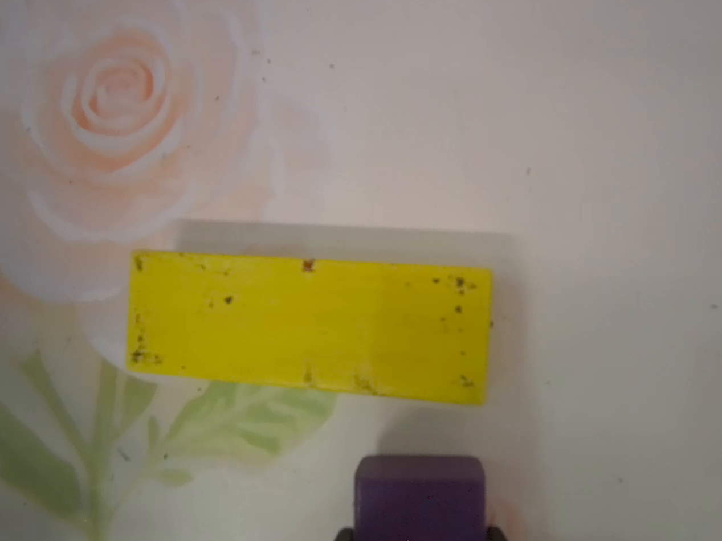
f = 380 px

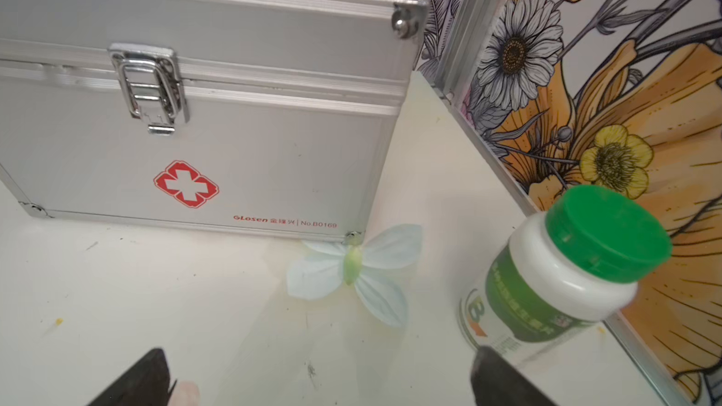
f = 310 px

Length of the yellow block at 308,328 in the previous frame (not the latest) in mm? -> Around 88mm long.
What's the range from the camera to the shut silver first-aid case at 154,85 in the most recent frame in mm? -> Roughly 154mm from the viewpoint.
